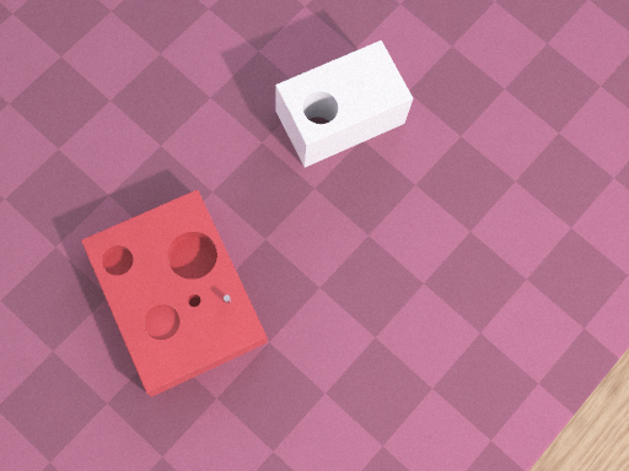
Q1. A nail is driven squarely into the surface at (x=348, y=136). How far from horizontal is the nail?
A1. Around 0°

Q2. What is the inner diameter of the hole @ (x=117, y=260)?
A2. Around 2.0 centimeters

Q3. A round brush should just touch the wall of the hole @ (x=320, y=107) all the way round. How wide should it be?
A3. Around 2.3 centimeters

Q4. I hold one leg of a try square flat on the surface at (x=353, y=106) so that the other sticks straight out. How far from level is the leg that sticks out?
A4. Around 90°

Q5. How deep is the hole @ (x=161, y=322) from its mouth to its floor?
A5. Around 0.4 centimeters

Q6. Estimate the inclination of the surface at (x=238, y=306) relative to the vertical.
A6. Around 90°

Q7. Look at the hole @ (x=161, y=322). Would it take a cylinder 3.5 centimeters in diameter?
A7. No

